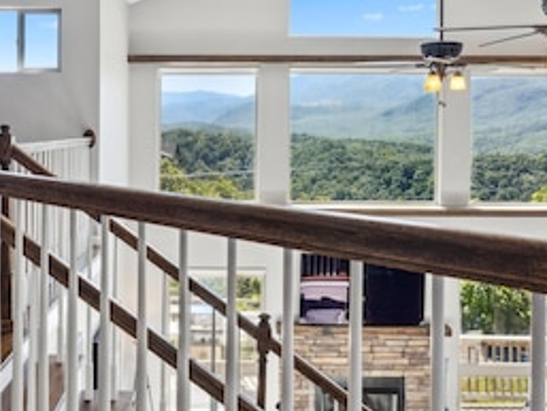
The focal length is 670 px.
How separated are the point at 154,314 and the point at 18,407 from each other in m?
5.06

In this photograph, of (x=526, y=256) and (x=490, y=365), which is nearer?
(x=526, y=256)

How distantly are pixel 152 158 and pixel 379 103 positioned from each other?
9.37 ft

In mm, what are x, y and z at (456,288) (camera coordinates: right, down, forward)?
(2039, 899, 7918)

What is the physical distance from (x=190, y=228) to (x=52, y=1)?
4990mm

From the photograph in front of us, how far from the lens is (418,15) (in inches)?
313

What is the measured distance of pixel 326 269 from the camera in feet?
26.6

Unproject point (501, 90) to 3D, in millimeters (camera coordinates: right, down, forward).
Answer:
(2746, -1434, 8282)

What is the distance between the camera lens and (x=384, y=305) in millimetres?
7935

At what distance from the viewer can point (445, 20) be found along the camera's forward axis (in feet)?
26.4

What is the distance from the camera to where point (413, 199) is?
8.34m

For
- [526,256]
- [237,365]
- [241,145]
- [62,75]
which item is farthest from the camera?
[241,145]

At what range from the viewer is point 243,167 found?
8027 millimetres

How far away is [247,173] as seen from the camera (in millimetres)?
8048

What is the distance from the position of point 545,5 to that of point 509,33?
5.15 metres

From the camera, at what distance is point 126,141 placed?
7.59 m

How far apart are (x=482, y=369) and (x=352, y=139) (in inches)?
119

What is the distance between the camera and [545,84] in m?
8.32

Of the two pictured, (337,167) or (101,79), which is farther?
(337,167)

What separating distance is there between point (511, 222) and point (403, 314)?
1.68m

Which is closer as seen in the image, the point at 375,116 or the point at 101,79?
the point at 101,79

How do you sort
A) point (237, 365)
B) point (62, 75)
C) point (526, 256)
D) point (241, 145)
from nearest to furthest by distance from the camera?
point (526, 256) → point (237, 365) → point (62, 75) → point (241, 145)

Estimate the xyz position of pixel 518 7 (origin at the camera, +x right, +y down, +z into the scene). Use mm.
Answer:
(2894, -2387, 8007)
